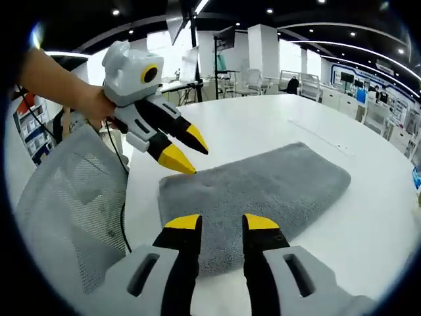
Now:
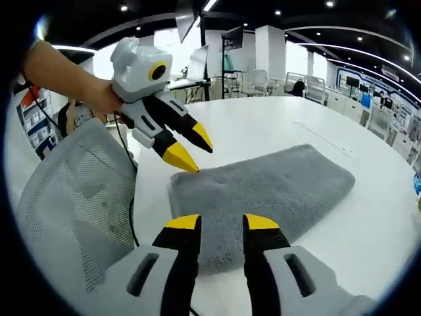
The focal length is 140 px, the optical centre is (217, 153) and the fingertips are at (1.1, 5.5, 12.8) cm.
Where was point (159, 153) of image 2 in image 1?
[154, 156]
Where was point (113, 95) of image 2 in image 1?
[105, 100]
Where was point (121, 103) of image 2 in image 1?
[114, 108]
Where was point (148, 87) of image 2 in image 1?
[140, 90]
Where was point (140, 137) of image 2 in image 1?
[134, 141]
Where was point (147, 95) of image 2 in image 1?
[139, 99]
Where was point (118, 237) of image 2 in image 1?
[113, 242]
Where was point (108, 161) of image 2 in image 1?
[102, 167]
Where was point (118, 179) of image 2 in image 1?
[113, 184]
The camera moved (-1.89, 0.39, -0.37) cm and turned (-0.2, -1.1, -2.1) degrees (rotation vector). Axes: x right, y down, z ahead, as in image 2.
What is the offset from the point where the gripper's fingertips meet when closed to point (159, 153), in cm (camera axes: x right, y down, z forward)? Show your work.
Match in image 1: (154, 156)
Lens distortion: too large to triangulate
Depth by eye ≈ 16.8 cm
Right of the camera ≈ -7.5 cm
Down from the camera ≈ -0.1 cm
Offset = (right, down, depth) - fingertips = (-7.5, -0.1, 16.8) - (1.1, 5.5, 12.8) = (-8.6, -5.6, 4.0) cm
Between the fingers? no
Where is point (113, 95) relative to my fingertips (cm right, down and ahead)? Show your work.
Match in image 1: (105, 100)
Lens distortion: too large to triangulate
Depth by eye ≈ 14.6 cm
Right of the camera ≈ -15.1 cm
Down from the camera ≈ -8.3 cm
Offset = (right, down, depth) - fingertips = (-15.1, -8.3, 14.6) - (1.1, 5.5, 12.8) = (-16.2, -13.8, 1.8) cm
Between the fingers? no
